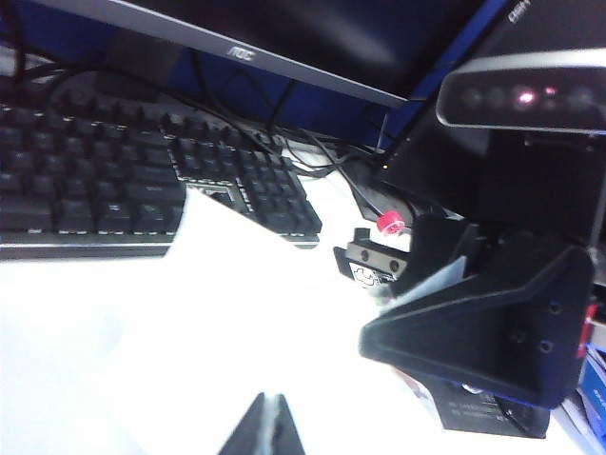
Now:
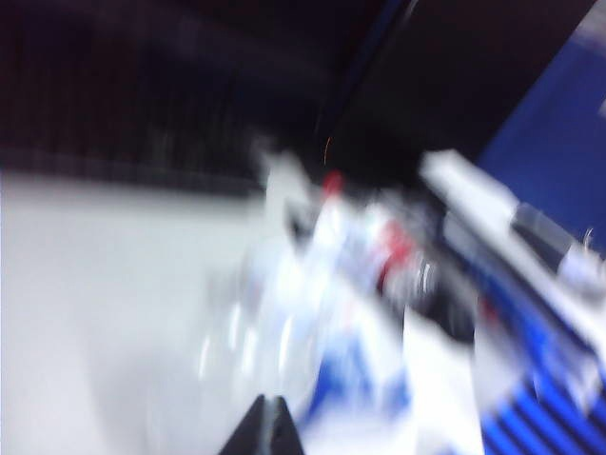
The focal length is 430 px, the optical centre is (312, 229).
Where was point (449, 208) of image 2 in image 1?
hidden
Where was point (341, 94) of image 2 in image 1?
[412, 98]
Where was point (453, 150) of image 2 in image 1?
hidden
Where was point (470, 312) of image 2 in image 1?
hidden
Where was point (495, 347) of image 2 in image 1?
[561, 424]
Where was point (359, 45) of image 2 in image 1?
[445, 41]
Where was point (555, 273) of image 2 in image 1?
out of view
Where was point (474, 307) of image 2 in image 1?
hidden
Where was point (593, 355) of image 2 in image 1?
out of view
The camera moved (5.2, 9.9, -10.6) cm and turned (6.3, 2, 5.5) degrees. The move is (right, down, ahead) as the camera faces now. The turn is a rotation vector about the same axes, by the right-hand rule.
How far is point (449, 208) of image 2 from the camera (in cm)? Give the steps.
In image 1: hidden, so can't triangulate
Depth ≈ 67.2 cm
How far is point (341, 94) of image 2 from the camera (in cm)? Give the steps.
In image 1: (412, 98)
Lens distortion: small
Corrected for the turn = (412, 98) rotated by (-6.3, -2, -5.5) degrees = (383, 141)
Disparity in y = 141 − 94 = 47 px
Pixels from centre = 141 − 229 = -88 px
Depth = (focal length × move down − pixels from centre × move ahead) ÷ disparity = (430 × 9.9 − (-88) × (-10.6)) ÷ 47 = (4257 − 932.8) ÷ 47 = 3324.2 ÷ 47 = 70.7 cm
